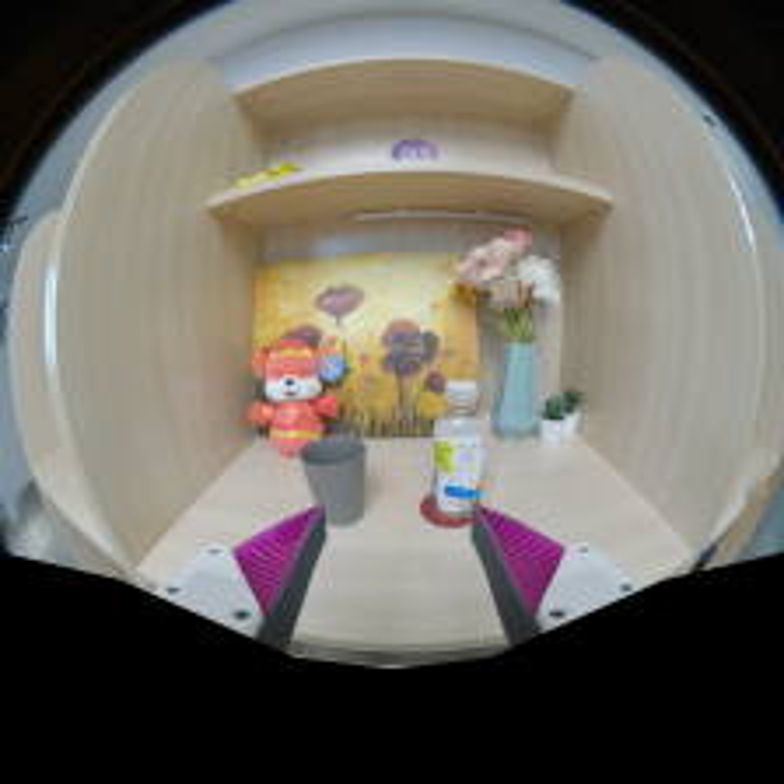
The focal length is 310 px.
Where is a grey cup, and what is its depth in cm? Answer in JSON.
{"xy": [334, 467], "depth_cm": 33.8}
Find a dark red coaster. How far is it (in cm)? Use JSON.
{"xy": [428, 509], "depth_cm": 40.7}
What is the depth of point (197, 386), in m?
0.449
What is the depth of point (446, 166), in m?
0.376
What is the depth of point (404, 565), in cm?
30.9
